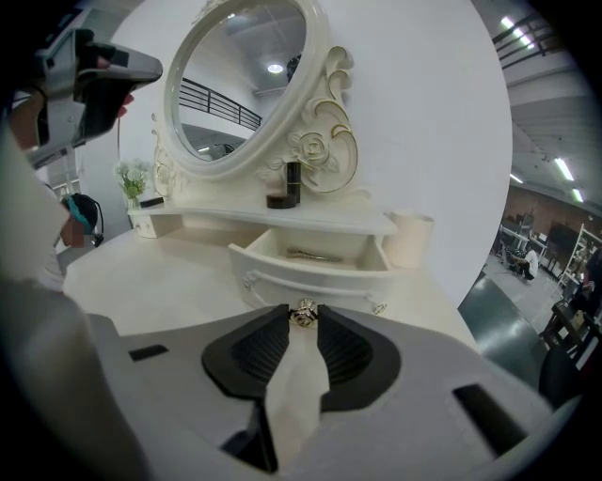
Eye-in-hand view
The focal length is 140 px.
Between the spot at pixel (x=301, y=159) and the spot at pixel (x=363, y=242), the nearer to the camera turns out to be the spot at pixel (x=363, y=242).
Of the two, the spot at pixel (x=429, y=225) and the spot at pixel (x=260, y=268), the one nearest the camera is the spot at pixel (x=260, y=268).
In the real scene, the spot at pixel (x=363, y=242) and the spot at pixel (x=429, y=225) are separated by one hundred nineteen millimetres, point to point.
